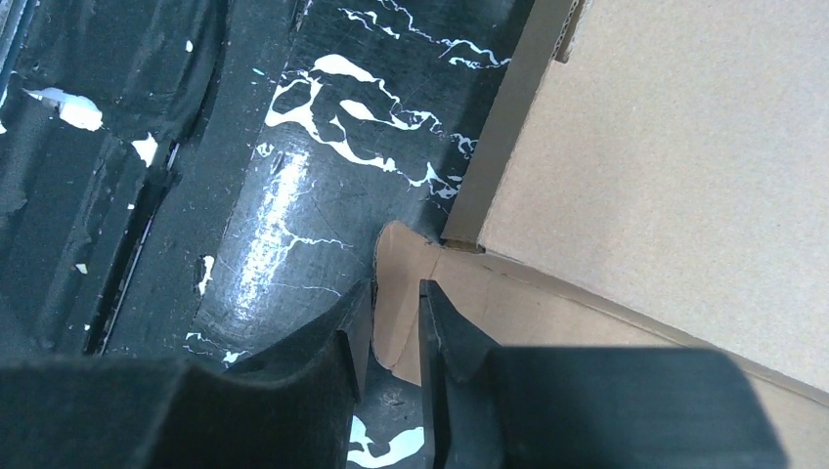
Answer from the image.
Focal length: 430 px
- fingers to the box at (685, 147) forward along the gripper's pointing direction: 2.2cm
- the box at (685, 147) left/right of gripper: Right
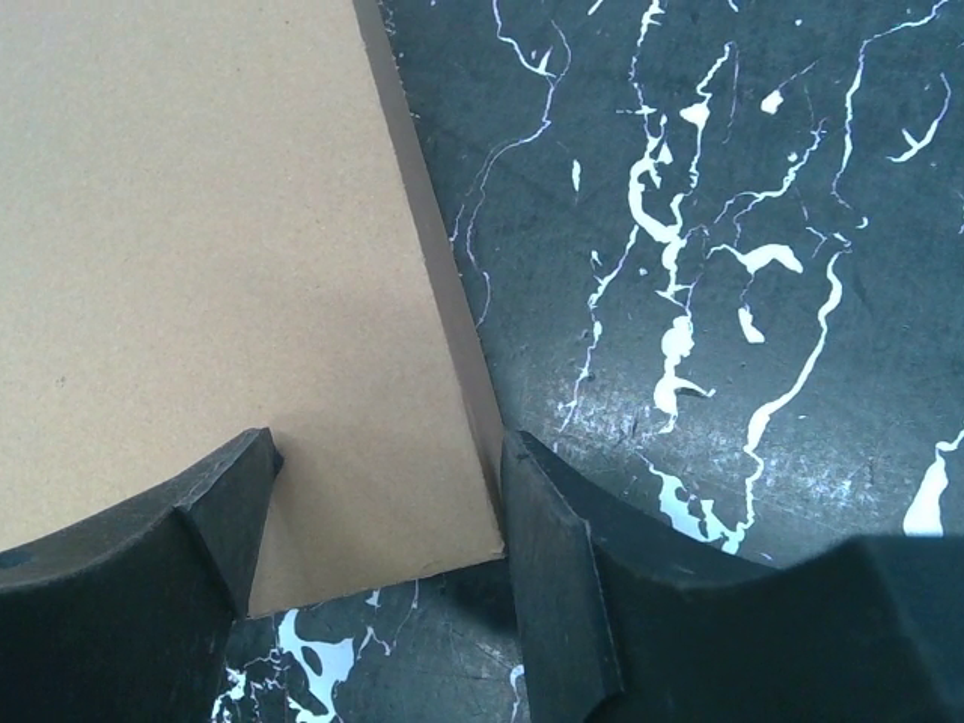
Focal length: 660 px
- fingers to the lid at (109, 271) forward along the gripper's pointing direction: 5.5cm
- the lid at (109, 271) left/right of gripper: Left
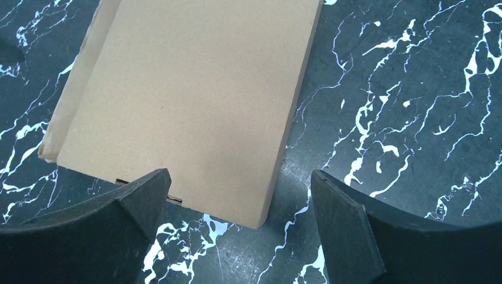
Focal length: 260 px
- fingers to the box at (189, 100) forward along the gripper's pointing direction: 8.0cm
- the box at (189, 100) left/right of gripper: Left
